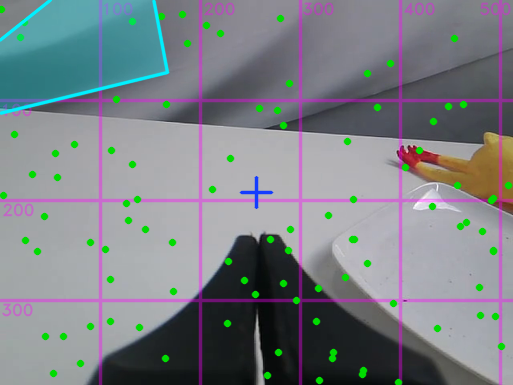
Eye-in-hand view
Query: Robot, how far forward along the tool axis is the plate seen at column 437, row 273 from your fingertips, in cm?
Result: Something like 22.8 cm.
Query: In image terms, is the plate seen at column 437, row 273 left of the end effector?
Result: no
